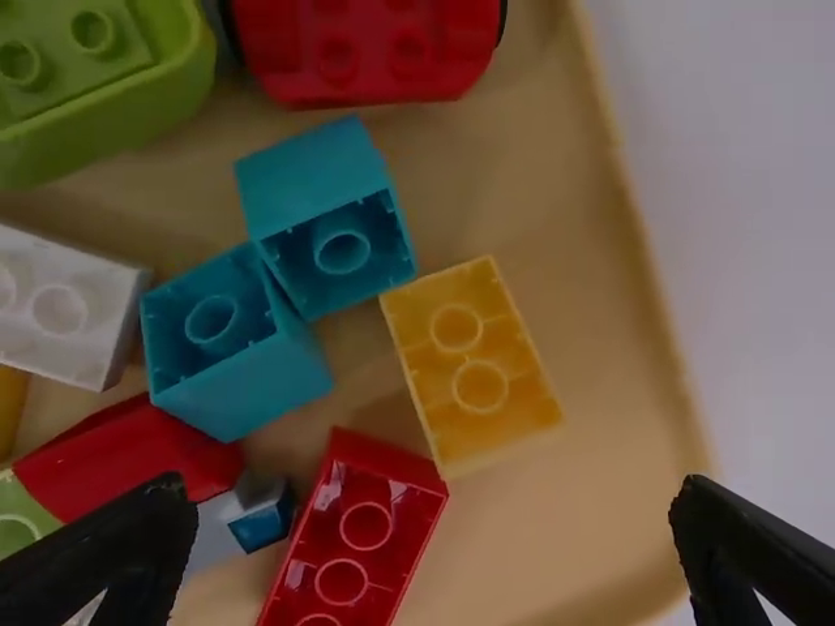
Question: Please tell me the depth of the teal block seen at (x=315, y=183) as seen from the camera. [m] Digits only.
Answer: 0.111

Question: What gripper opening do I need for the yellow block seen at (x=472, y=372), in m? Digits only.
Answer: 0.032

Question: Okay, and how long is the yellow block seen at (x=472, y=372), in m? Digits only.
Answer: 0.048

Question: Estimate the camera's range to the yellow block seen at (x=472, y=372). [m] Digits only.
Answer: 0.125

